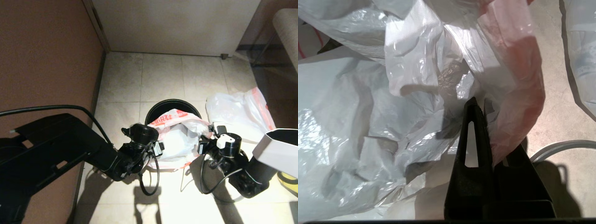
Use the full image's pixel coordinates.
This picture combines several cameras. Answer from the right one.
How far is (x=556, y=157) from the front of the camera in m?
0.315

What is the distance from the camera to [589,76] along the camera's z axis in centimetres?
27.0

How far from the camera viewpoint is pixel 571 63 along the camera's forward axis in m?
0.305

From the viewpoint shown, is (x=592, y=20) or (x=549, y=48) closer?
(x=592, y=20)

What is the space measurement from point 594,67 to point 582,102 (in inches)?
2.29

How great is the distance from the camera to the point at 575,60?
0.295 m

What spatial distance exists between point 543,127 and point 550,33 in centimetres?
16.8

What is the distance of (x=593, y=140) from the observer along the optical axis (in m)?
0.303

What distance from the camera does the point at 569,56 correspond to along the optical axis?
1.012 ft

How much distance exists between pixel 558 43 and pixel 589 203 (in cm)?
27.5

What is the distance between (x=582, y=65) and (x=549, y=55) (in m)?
0.063

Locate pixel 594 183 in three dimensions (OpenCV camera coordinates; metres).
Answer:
(0.241, 0.117, 0.296)

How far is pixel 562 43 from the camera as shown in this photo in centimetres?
32.8

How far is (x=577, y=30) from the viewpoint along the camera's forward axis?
28.6 centimetres

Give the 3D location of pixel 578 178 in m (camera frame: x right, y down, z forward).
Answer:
(0.218, 0.109, 0.304)

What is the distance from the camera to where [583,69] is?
279 millimetres

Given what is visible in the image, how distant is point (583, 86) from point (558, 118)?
0.066m

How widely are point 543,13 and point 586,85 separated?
0.155m

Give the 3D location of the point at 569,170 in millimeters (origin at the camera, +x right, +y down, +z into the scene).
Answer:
(204, 97, 308)
